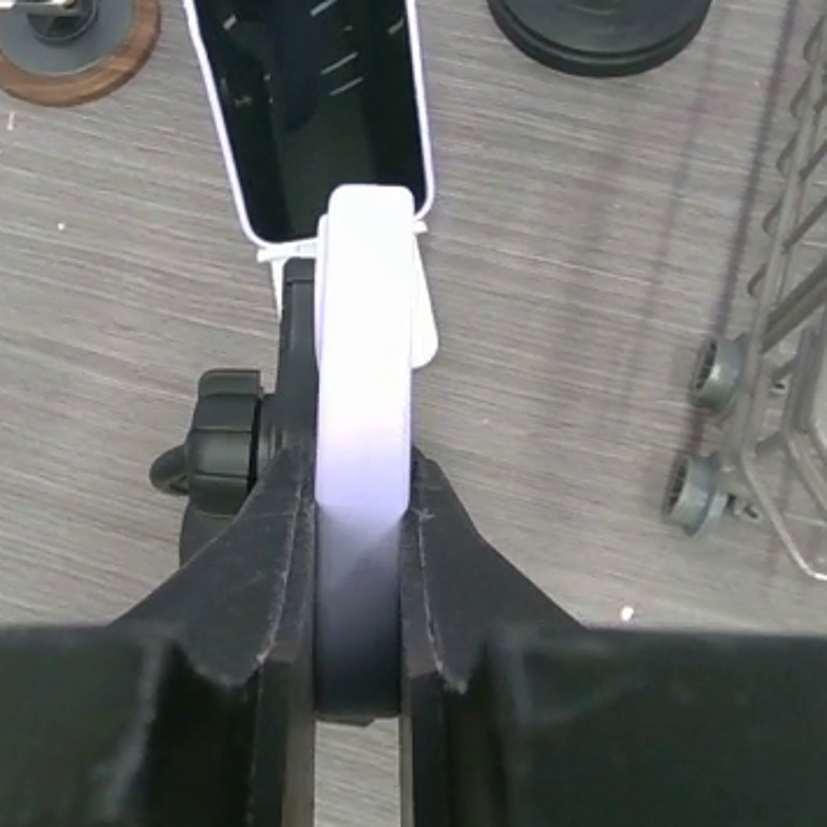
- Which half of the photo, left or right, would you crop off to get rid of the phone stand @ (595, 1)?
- Right
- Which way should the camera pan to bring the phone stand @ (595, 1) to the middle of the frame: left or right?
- Right
